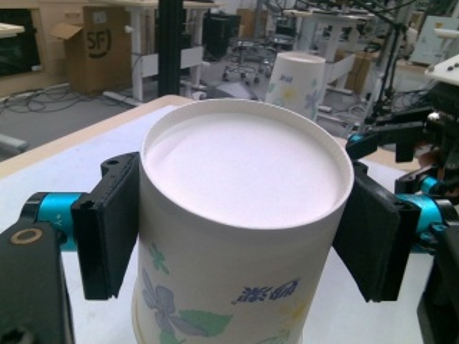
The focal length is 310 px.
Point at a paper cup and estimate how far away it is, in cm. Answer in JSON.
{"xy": [296, 85], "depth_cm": 33.4}
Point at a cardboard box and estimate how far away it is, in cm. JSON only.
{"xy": [95, 39], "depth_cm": 230.8}
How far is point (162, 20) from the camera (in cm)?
132.9
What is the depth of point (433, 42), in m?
4.057
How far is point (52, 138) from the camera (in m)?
1.841
